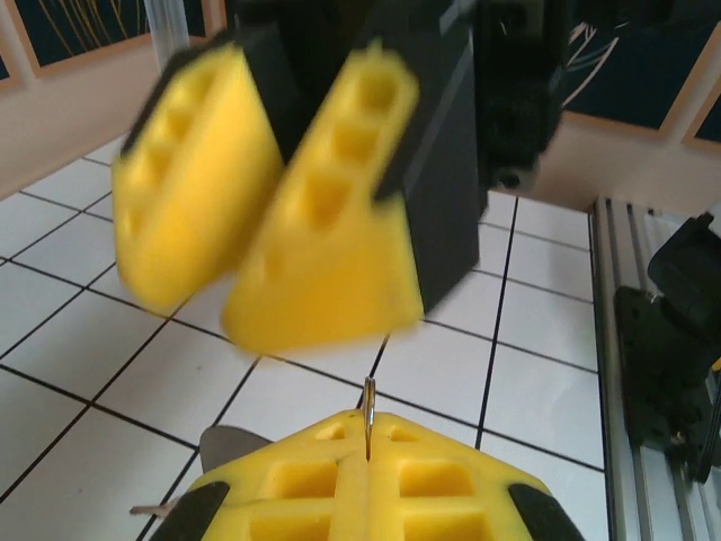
Between the spot at pixel x=510, y=277 and the spot at pixel x=285, y=393, the one that lies farther from the camera is the spot at pixel x=510, y=277.
As the crow flies, the spot at pixel x=285, y=393 to the spot at pixel x=510, y=277 is 29 cm.
Behind the spot at pixel x=532, y=438, at a greater camera distance, sits the spot at pixel x=23, y=280, by 8 cm.
